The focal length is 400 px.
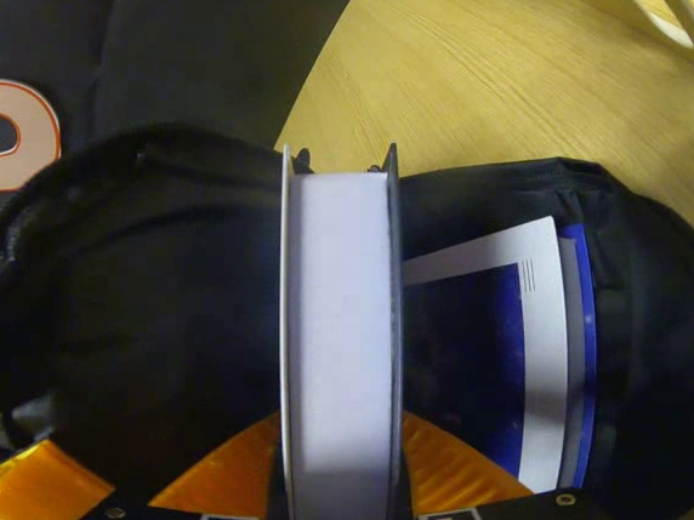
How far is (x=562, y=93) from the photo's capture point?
192mm

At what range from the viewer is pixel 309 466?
3.87 inches

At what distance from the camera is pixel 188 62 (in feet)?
1.50

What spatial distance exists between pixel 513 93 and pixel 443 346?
191 mm

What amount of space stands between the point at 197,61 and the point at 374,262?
52.3cm

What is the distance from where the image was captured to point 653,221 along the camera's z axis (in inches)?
5.54

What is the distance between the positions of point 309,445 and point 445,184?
0.19 m

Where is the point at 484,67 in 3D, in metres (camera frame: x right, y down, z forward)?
(0.105, -0.162, 0.248)

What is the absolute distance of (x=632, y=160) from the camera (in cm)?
15.6

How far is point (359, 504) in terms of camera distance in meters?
0.10

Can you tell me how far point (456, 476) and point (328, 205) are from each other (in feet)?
0.32

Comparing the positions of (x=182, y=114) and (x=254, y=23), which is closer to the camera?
(x=254, y=23)

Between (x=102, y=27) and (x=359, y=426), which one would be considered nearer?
(x=359, y=426)

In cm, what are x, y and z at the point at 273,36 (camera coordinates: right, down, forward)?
(-10.0, -36.2, 47.1)

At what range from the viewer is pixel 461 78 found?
0.887 feet

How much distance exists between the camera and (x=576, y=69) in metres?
0.18

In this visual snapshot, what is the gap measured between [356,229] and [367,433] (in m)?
0.07

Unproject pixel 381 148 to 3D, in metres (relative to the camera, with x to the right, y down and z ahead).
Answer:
(0.035, -0.123, 0.370)

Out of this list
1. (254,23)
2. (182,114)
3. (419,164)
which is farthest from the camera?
(182,114)

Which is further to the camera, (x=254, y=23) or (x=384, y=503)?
(x=254, y=23)

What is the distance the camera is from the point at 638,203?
0.484 feet

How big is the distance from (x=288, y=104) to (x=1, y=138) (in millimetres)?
493

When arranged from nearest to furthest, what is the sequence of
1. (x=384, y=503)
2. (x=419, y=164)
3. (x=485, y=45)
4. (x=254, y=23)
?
(x=384, y=503) → (x=485, y=45) → (x=419, y=164) → (x=254, y=23)
